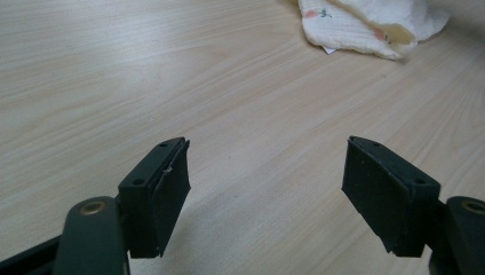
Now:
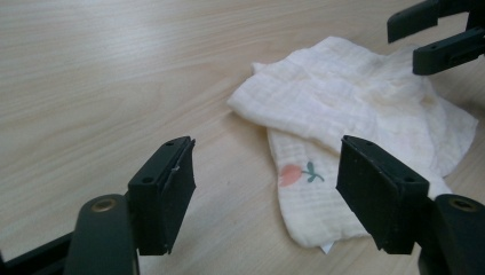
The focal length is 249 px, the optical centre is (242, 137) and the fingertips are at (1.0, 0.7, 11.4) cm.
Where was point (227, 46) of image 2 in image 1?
[228, 29]
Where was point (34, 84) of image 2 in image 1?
[36, 67]
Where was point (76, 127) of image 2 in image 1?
[76, 106]
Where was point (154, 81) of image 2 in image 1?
[155, 63]
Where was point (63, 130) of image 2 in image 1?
[64, 108]
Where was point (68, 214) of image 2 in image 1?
[67, 187]
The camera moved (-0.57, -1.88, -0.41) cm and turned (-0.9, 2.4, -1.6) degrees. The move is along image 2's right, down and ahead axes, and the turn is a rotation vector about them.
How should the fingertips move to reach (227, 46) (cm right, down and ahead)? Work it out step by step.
In image 1: (228, 29)
Lens distortion: small
Corrected for the turn = (228, 29) rotated by (0.9, -2.4, 1.6) degrees = (220, 23)
Disparity in y = 23 - 46 = -23 px
Pixels from centre = 23 - 137 = -114 px
Depth = (focal length * move down - pixels from centre * move ahead) / disparity = (249 * (-1.88) - (-114) * (-0.41)) / (-23) = (-468.12 - 46.74) / (-23) = -514.86 / (-23) = 22.4 cm
Right of the camera = (x - centre x) * depth / focal length = (227 - 242) * 22.4 / 249 = -1.3 cm
Down from the camera = (y - centre y) * depth / focal length = (46 - 137) * 22.4 / 249 = -8.2 cm
From the fingertips = (right, down, depth) - fingertips = (-1.3, -8.2, 22.4) - (1.0, 0.7, 11.4) = (-2.3, -8.9, 11.0) cm
Between the fingers? no
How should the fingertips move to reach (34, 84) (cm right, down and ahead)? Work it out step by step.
In image 1: (36, 67)
Lens distortion: small
Corrected for the turn = (36, 67) rotated by (0.9, -2.4, 1.6) degrees = (19, 54)
Disparity in y = 54 - 84 = -30 px
Pixels from centre = 54 - 137 = -83 px
Depth = (focal length * move down - pixels from centre * move ahead) / disparity = (249 * (-1.88) - (-83) * (-0.41)) / (-30) = (-468.12 - 34.03) / (-30) = -502.15 / (-30) = 16.7 cm
Right of the camera ~ -14.1 cm
Down from the camera ~ -3.6 cm
From the fingertips = (right, down, depth) - fingertips = (-14.1, -3.6, 16.7) - (1.0, 0.7, 11.4) = (-15.1, -4.3, 5.3) cm
Between the fingers? no
